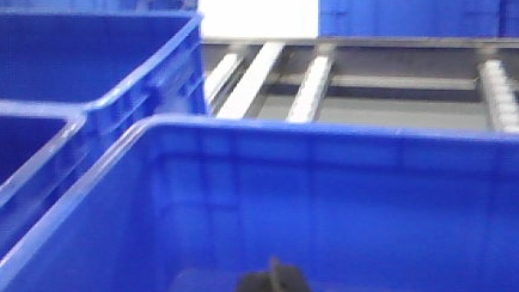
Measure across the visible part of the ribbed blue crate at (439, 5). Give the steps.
Actual span: about 43.1 cm
Opposite edges: (319, 7), (499, 7)
Apparent span = 499 - 319 = 180 px
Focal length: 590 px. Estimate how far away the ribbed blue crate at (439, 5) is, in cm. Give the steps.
Depth = focal length * actual span / apparent span = 590 * 43.1 / 180 = 141.3 cm
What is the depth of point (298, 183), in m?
0.488
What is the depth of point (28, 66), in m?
0.890
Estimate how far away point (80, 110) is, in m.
0.518
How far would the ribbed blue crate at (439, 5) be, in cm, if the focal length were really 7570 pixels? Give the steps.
Depth = focal length * actual span / apparent span = 7570 * 43.1 / 180 = 1812.6 cm
